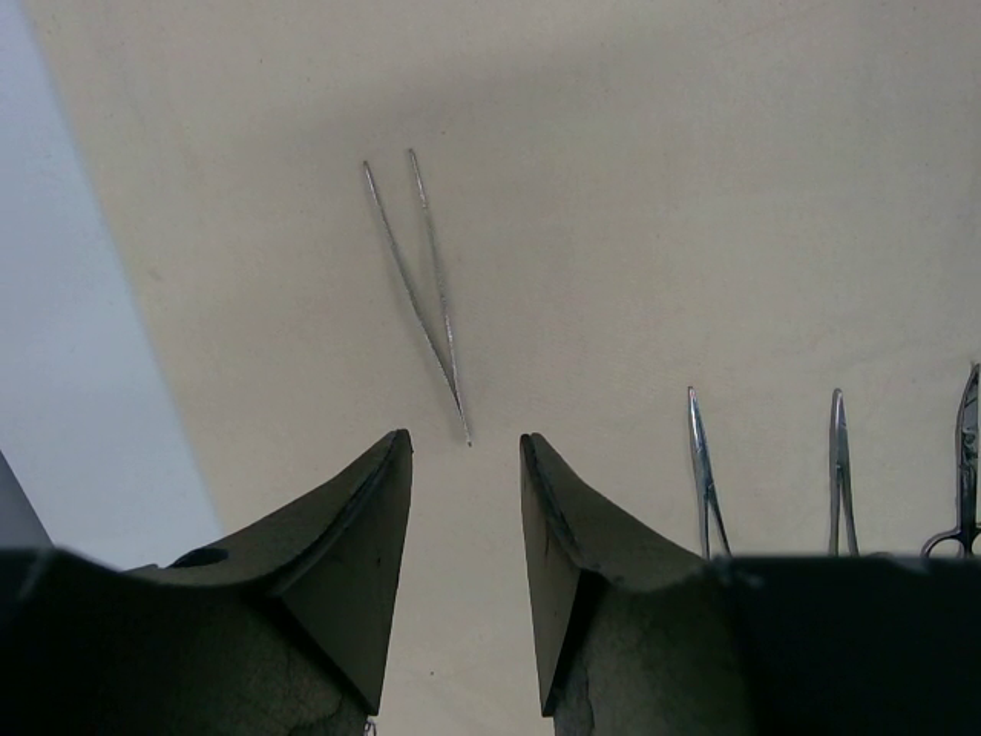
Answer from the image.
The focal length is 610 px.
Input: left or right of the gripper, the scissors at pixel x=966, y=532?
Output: Right.
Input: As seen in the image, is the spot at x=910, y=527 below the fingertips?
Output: Yes.
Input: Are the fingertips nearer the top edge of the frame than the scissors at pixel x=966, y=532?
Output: Yes.
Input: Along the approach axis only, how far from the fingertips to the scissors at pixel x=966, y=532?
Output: Around 0.072m.
